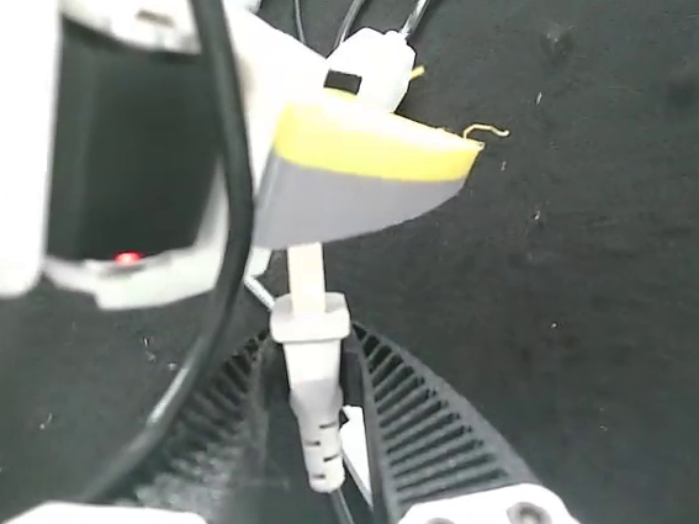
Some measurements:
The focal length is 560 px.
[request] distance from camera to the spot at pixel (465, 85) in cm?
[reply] Its depth is about 25.7 centimetres.
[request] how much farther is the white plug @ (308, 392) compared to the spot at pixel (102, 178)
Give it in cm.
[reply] Looks like 3.7 centimetres.
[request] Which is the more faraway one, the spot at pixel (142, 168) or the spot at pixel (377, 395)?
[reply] The spot at pixel (377, 395), I'd say.
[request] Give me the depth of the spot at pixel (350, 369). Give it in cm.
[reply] Approximately 11.9 centimetres.
